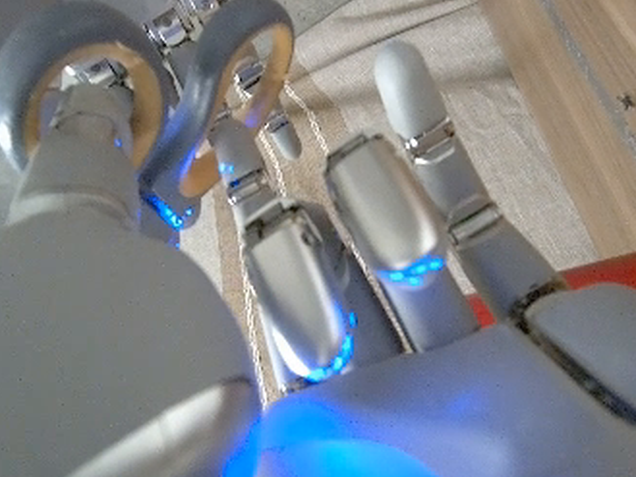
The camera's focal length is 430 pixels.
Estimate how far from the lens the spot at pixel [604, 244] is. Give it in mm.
483 mm.
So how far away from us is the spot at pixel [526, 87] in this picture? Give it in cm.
Close to 59.1 cm.
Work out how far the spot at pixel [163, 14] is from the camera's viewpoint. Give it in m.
0.205 m from the camera.
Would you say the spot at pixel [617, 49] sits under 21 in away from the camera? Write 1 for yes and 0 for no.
1
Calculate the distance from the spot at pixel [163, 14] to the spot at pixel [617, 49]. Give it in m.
They're about 0.271 m apart.
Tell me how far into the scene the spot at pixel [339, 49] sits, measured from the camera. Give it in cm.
Depth: 86.0 cm.
